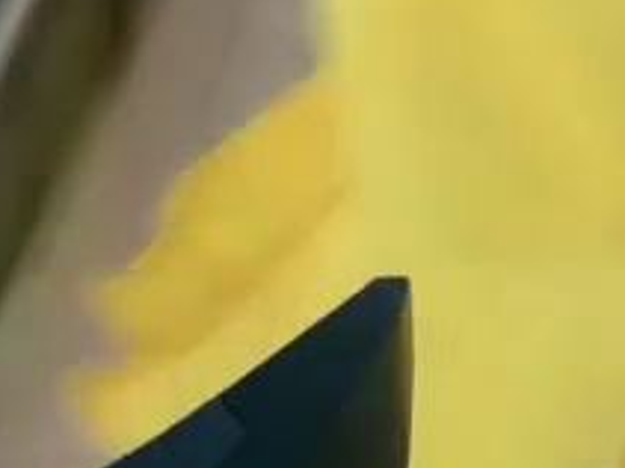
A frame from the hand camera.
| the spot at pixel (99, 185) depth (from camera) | 11.4 inches. |
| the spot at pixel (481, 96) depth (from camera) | 6.9 inches. |
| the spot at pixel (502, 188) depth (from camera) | 7.0 inches. |
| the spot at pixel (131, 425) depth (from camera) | 9.3 inches. |
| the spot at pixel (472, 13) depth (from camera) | 6.8 inches. |
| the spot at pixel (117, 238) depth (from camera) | 11.1 inches. |
